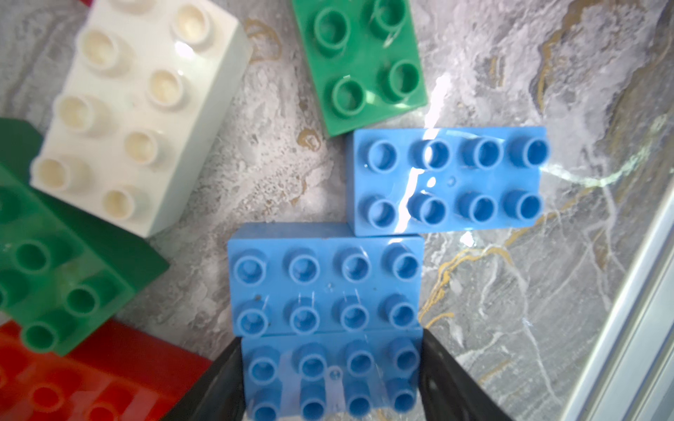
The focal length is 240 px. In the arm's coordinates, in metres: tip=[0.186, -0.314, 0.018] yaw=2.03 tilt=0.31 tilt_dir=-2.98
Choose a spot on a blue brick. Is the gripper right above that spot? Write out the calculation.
Blue brick: pixel (332, 376)
Going straight down, the gripper lands at: (334, 340)
Error right in the image ~ -0.002 m
Error up in the image ~ -0.001 m
Image right, in the arm's axes = (cos(yaw), sin(yaw)) = (cos(2.03), sin(2.03)) = (-0.443, 0.896)
Image up, in the arm's axes = (-sin(yaw), cos(yaw)) = (-0.896, -0.443)
Move = error right * image right + error up * image up = -0.002 * (-0.443, 0.896) + (-0.001) * (-0.896, -0.443) = (0.002, -0.001) m
New position = tip + move = (0.186, -0.314) + (0.002, -0.001) = (0.188, -0.315) m
Distance to move = sqrt(0.002**2 + (-0.001)**2) = 0.002 m
Lined up (within 0.02 m)? 0.002 < 0.02, so yes
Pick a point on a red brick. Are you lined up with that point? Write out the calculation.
Red brick: pixel (72, 383)
Going straight down, the gripper lands at: (334, 340)
Error right in the image ~ -0.084 m
Error up in the image ~ 0.001 m
Image right, in the arm's axes = (cos(yaw), sin(yaw)) = (cos(2.03), sin(2.03)) = (-0.443, 0.896)
Image up, in the arm's axes = (-sin(yaw), cos(yaw)) = (-0.896, -0.443)
Move = error right * image right + error up * image up = -0.084 * (-0.443, 0.896) + 0.001 * (-0.896, -0.443) = (0.036, -0.076) m
New position = tip + move = (0.186, -0.314) + (0.036, -0.076) = (0.222, -0.390) m
Distance to move = sqrt(0.036**2 + (-0.076)**2) = 0.084 m
Lined up (within 0.02 m)? 0.084 >= 0.02, so no
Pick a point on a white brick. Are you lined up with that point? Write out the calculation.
White brick: pixel (139, 113)
Going straight down, the gripper lands at: (334, 340)
Error right in the image ~ -0.054 m
Error up in the image ~ 0.079 m
Image right, in the arm's axes = (cos(yaw), sin(yaw)) = (cos(2.03), sin(2.03)) = (-0.443, 0.896)
Image up, in the arm's axes = (-sin(yaw), cos(yaw)) = (-0.896, -0.443)
Move = error right * image right + error up * image up = -0.054 * (-0.443, 0.896) + 0.079 * (-0.896, -0.443) = (-0.047, -0.083) m
New position = tip + move = (0.186, -0.314) + (-0.047, -0.083) = (0.139, -0.397) m
Distance to move = sqrt((-0.047)**2 + (-0.083)**2) = 0.095 m
Lined up (within 0.02 m)? 0.095 >= 0.02, so no
